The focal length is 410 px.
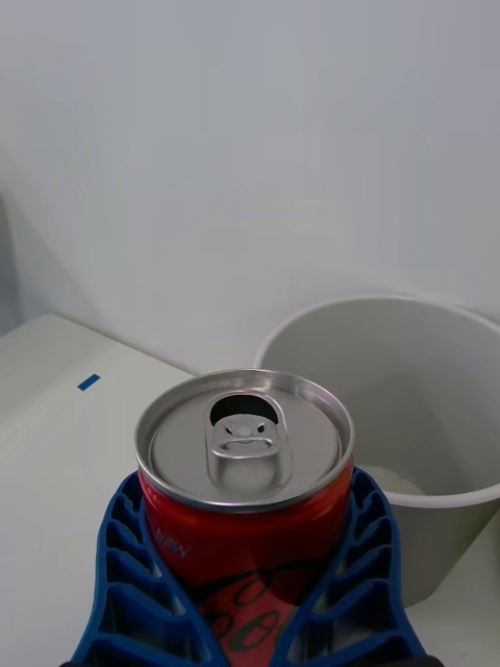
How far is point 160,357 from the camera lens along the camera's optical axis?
2.281ft

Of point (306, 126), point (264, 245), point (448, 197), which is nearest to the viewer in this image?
point (448, 197)

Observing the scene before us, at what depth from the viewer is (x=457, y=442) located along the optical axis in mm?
382

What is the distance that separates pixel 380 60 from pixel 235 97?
0.132m

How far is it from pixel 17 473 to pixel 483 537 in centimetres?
55.6

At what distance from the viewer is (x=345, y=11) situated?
286mm

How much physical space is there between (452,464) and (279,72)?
1.277ft

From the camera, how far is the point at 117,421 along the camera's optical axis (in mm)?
590

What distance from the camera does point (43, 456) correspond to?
0.550 meters

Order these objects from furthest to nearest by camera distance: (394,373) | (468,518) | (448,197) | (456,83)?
1. (394,373)
2. (448,197)
3. (456,83)
4. (468,518)

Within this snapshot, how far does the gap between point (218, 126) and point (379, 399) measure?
0.312m

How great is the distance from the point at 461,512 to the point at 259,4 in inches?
15.03

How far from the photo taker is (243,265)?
47.3 centimetres

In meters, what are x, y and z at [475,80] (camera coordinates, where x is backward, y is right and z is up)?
(-0.265, 0.151, 0.168)

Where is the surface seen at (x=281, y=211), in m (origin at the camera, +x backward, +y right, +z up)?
(-0.403, 0.035, 0.123)

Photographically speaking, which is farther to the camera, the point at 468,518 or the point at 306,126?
the point at 306,126

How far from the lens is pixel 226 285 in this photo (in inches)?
19.92

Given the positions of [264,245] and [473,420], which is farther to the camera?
[264,245]

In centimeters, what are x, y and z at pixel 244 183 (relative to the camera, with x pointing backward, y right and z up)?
(-41.1, -0.1, 15.4)

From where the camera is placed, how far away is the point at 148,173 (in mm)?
479

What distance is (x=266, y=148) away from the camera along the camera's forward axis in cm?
37.7

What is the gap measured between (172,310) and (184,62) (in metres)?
0.318

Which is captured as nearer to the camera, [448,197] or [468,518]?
[468,518]
